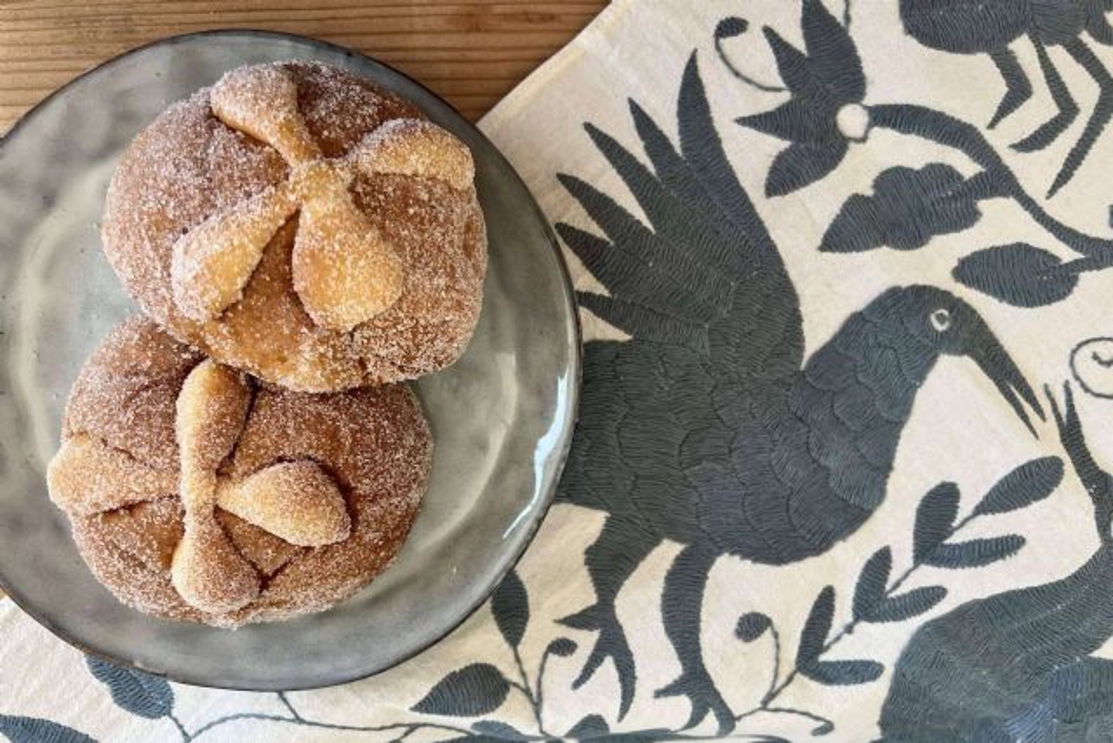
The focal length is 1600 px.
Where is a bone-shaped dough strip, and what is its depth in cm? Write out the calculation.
Position in the image: (246, 498)
Edge pixels: (47, 470), (346, 512)
Size in the image = √((346 − 47)² + (512 − 470)²) = 302 px
Real size ≈ 9.2 cm
Depth = focal length × real size ÷ size in the image = 1600 × 9.2 ÷ 302 = 48.7 cm
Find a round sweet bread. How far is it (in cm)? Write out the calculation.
Position in the image: (232, 482)
Edge pixels: (58, 455), (416, 510)
Size in the image = √((416 − 58)² + (510 − 455)²) = 362 px
Real size ≈ 11.1 cm
Depth = focal length × real size ÷ size in the image = 1600 × 11.1 ÷ 362 = 49.1 cm
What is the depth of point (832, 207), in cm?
56.4
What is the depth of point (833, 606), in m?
0.576
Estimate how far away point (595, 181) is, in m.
0.560
